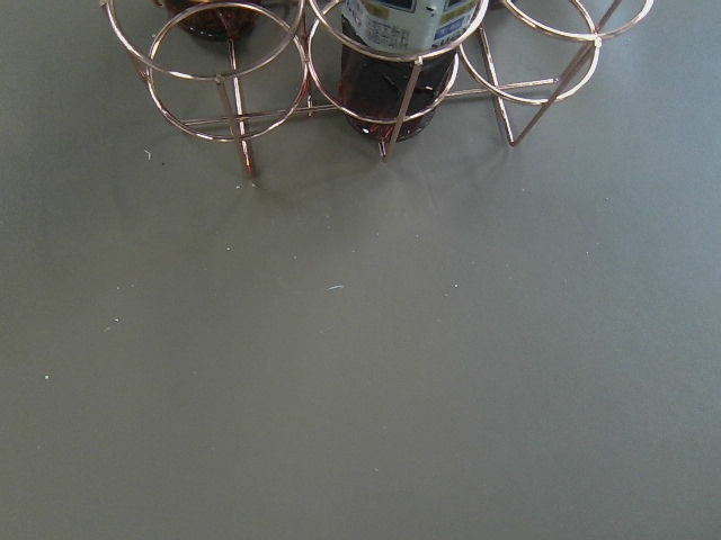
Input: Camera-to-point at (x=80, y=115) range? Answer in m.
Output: The depth is 0.340 m.
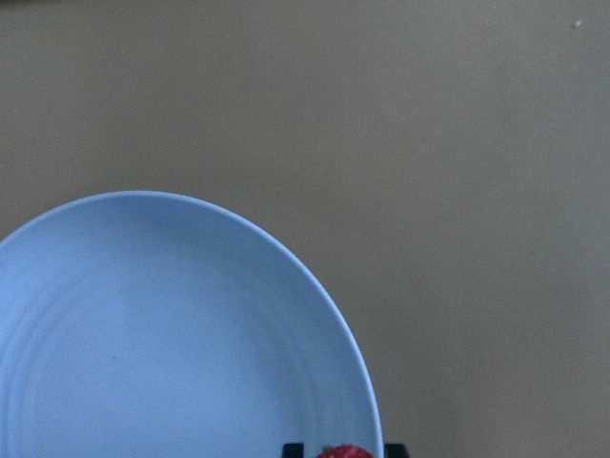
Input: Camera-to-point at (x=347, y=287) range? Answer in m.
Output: The depth is 0.212 m.
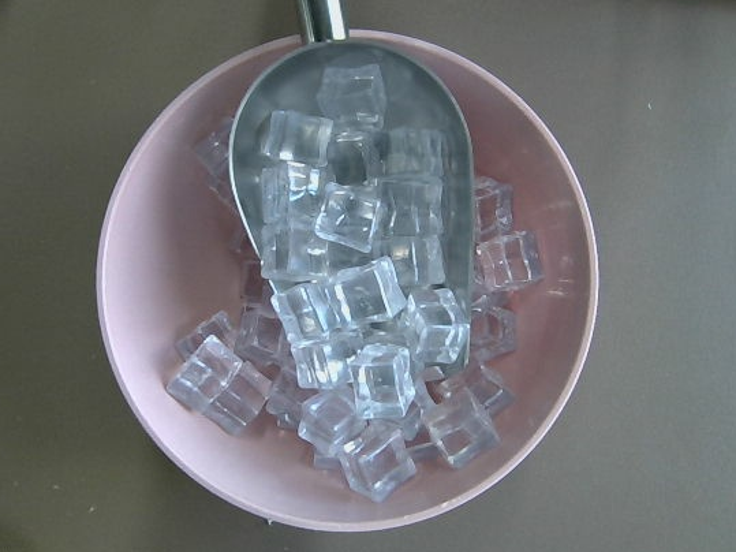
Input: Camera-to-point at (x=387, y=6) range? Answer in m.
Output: The depth is 0.359 m.
